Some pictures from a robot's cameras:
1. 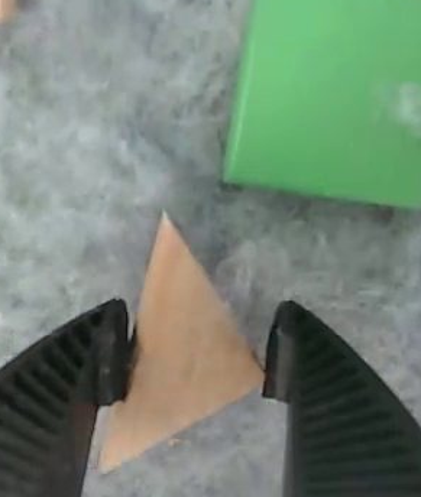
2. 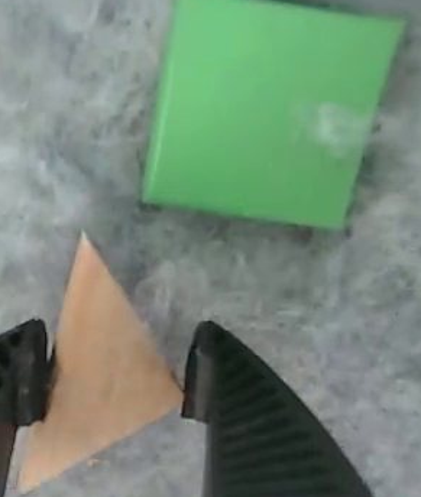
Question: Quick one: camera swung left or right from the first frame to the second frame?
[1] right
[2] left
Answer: 1

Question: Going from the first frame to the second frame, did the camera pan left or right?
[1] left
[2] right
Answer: 2

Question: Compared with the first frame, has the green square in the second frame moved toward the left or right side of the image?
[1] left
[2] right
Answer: 1

